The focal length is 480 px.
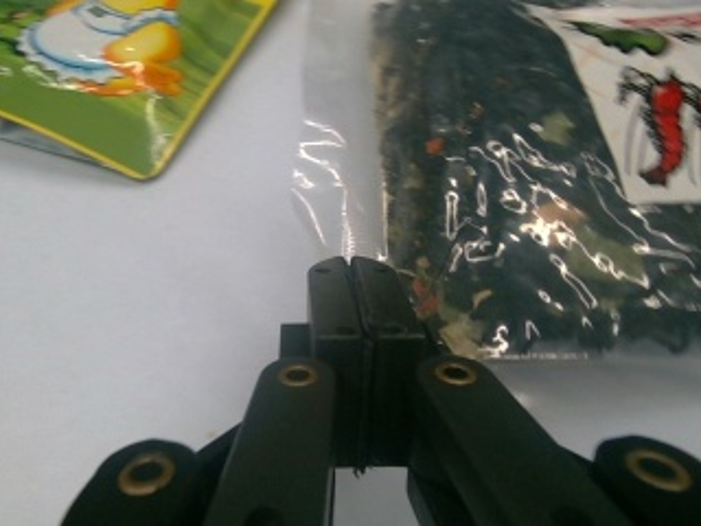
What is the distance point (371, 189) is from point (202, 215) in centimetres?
5.5

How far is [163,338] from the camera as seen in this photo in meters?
0.129

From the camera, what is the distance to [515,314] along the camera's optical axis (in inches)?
3.80

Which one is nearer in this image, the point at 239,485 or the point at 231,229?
the point at 239,485

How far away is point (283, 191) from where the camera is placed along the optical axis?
0.158 meters

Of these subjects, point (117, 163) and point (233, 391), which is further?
point (117, 163)

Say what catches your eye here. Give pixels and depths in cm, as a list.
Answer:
- yellow-green spouted pouch (86, 66): 15.7 cm

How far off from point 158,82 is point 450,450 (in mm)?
157

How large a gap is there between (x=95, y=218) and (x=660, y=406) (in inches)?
6.71

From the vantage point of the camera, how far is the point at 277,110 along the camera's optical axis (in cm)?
18.0

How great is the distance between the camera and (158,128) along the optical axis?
0.519 feet

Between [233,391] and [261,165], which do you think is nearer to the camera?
[233,391]

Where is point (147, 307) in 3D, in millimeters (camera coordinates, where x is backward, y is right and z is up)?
(-133, -59, -13)

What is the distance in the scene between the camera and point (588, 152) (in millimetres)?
115

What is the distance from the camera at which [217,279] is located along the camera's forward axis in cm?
13.9

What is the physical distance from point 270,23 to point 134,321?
151 millimetres

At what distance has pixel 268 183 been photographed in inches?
6.31

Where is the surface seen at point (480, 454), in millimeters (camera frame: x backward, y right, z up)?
(-57, 15, -22)
